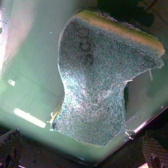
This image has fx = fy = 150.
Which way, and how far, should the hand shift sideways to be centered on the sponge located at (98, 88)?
Right: 0.012 m
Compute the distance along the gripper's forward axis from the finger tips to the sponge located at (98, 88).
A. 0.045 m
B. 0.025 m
B
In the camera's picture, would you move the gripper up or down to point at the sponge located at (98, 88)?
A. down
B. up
B
